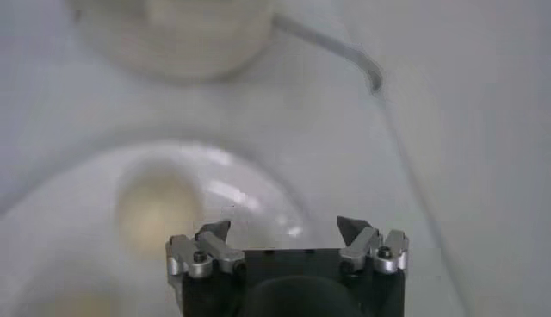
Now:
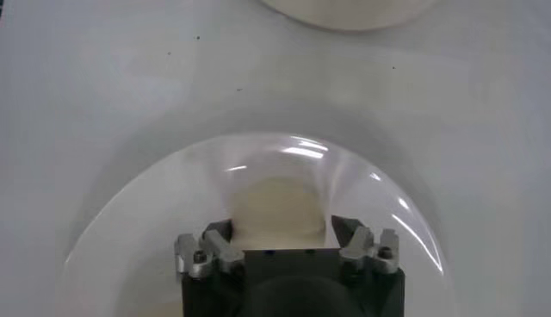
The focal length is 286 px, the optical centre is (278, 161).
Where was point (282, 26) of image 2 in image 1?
[153, 78]
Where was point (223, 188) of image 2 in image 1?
[117, 189]
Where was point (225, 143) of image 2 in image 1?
[113, 154]
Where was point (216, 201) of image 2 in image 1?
[112, 201]
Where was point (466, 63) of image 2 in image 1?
[289, 87]
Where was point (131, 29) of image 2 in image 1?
[26, 91]
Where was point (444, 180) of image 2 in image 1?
[292, 160]
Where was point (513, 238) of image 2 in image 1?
[350, 190]
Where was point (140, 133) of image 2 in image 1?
[39, 164]
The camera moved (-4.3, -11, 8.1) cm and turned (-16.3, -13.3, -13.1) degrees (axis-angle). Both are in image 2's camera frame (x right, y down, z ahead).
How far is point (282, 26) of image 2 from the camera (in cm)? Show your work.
In image 1: (153, 78)
Lens distortion: small
Corrected for the turn = (153, 78) rotated by (16.3, 13.3, 13.1) degrees = (247, -33)
Parallax in y = -33 − 26 = -59 px
Pixels from centre = -33 − 161 = -194 px
Depth = (focal length × move down − pixels from centre × move ahead) / parallax = (286 × (-11) − (-194) × 8.1) / (-59) = (-3146 − (-1571.4)) / (-59) = -1574.6 / (-59) = 26.7 cm
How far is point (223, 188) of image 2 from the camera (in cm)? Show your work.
In image 1: (117, 189)
Lens distortion: small
Corrected for the turn = (117, 189) rotated by (16.3, 13.3, 13.1) degrees = (199, 81)
Parallax in y = 81 − 188 = -107 px
Pixels from centre = 81 − 161 = -80 px
Depth = (focal length × move down − pixels from centre × move ahead) / parallax = (286 × (-11) − (-80) × 8.1) / (-107) = (-3146 − (-648)) / (-107) = -2498 / (-107) = 23.3 cm
